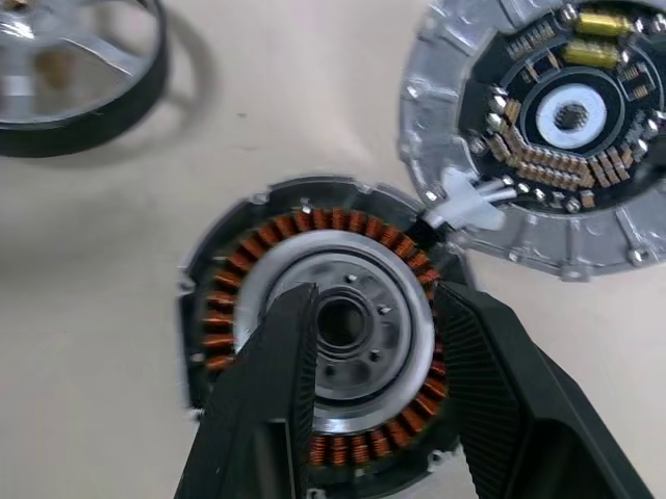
**I'd like to know the distance between the lid at pixel x=552, y=136 and the spot at x=327, y=269. Measure in m. Just the number.**
0.071

**Taking depth into account, what's the distance between the spot at x=604, y=25 and the spot at x=235, y=388 (m)? Just the number.**
0.111

**Give me the depth of the lid at pixel x=552, y=136. Measure in m. Just the number.**
0.109

**What's the as-the-crow-flies distance from the spot at x=607, y=45 to the spot at x=605, y=265 (m)? Just the number.**
0.057

**Estimate the depth separation of the spot at x=605, y=265 relative to the spot at x=604, y=25. Measure in m. Just the number.**
0.020

**how far is it the spot at x=270, y=339 to the spot at x=418, y=415
Measure in m. Just the number.**
0.062

**How far off is the spot at x=270, y=339 from whoever took this picture (m)? Just the number.**
0.074

